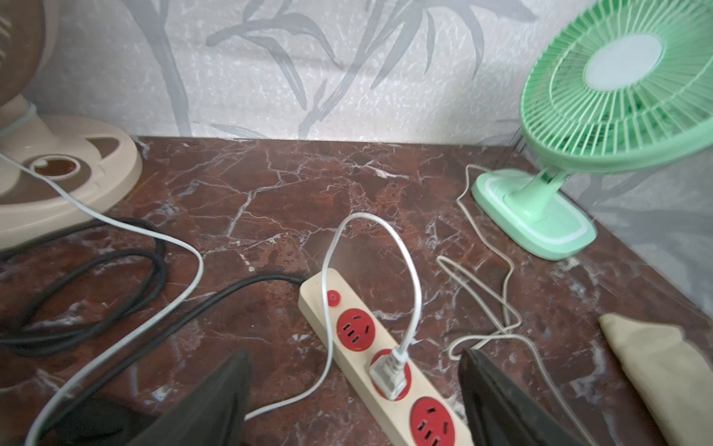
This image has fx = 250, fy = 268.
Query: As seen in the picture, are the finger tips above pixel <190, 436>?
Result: yes
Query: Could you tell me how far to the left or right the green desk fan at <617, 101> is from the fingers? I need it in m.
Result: right: 0.297
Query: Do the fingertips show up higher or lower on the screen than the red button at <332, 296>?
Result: lower
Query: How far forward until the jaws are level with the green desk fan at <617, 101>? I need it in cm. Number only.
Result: 24.6
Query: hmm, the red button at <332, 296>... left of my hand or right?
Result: left
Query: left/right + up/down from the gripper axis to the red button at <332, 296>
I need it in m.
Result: left: 0.022; down: 0.087
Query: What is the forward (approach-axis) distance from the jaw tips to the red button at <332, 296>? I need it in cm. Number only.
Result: 12.9
